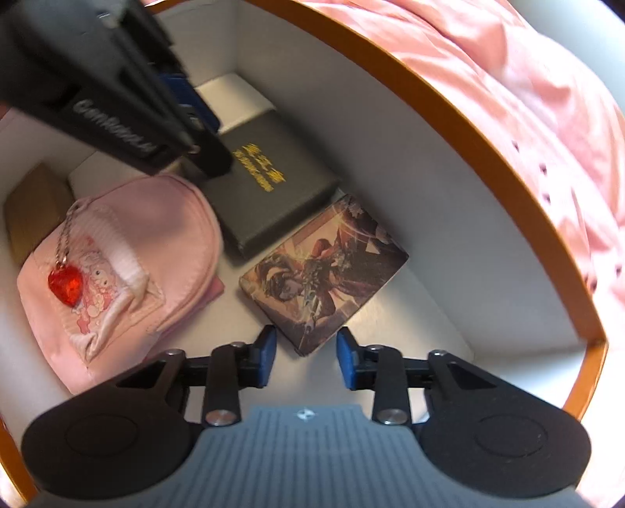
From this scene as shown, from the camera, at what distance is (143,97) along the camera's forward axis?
0.269 feet

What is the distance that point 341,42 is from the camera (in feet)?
0.377

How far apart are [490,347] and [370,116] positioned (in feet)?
0.544

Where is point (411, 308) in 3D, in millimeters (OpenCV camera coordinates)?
(69, 31, 191)

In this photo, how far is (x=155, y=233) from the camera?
132 mm

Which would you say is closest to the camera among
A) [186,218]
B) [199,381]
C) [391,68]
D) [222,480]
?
[222,480]

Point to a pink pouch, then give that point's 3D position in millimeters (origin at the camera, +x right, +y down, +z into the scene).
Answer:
(129, 266), at (-85, 2, 118)

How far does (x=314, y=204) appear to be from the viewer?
180 mm

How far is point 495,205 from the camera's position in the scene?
111mm

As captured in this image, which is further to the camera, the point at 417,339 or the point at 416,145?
the point at 417,339

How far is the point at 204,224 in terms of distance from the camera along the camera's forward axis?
0.140 metres

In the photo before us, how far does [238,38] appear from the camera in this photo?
16.6cm

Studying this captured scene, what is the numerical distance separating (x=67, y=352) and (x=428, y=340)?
0.220 meters

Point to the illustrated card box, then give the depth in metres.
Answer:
(324,274), 0.145 metres

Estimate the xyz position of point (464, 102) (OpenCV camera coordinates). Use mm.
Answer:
(142, -150, 217)

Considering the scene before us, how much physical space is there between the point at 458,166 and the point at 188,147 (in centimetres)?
11.7

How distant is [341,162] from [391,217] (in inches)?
1.91

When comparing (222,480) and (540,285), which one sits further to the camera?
(540,285)

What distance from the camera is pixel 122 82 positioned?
69 millimetres
